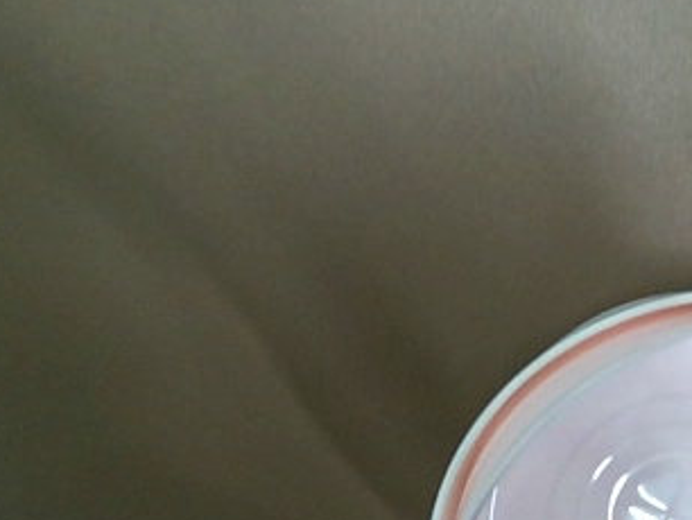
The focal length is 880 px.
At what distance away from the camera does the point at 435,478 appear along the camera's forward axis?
21.5 cm

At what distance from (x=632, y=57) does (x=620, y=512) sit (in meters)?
0.106

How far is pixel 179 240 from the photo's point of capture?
0.215 meters

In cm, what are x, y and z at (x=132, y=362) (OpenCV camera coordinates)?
(-5.0, 2.5, 22.3)

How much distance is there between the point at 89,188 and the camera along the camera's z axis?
0.217 metres

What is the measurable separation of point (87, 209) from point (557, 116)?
0.111 meters

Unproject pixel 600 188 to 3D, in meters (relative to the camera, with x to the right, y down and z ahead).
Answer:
(0.058, -0.016, 0.195)

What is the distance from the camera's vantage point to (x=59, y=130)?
0.215 metres

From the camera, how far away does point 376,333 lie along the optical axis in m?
0.212

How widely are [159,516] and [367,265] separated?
0.084m

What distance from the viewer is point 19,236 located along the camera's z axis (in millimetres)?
222

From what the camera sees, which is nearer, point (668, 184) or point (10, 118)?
point (668, 184)

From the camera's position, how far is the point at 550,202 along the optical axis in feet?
0.649

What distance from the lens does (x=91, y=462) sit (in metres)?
0.229

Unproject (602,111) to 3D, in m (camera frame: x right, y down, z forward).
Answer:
(0.058, -0.033, 0.191)

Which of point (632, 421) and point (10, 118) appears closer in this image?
point (632, 421)

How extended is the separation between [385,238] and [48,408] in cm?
9.4

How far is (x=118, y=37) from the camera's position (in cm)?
20.8

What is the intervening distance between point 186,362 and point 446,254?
0.069m

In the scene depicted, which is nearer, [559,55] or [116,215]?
[559,55]

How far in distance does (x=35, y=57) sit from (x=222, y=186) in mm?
50
